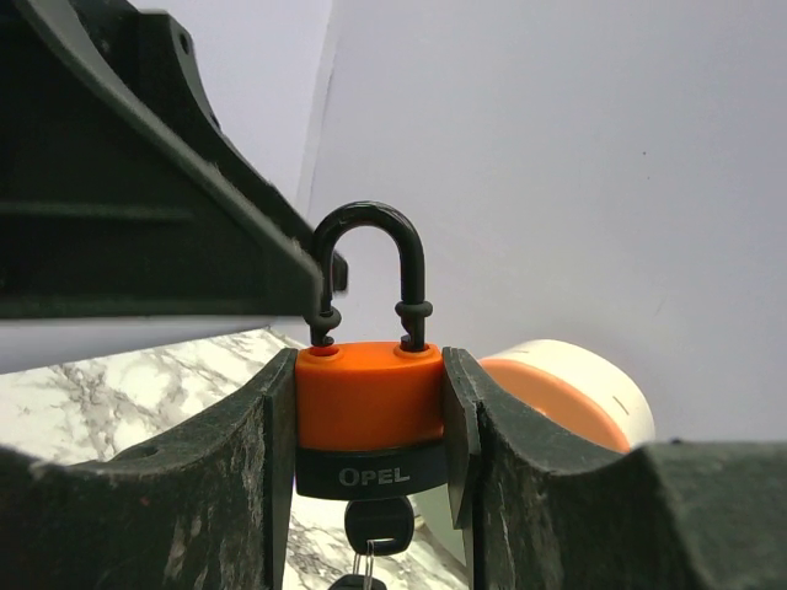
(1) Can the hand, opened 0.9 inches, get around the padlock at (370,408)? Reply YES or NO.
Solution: NO.
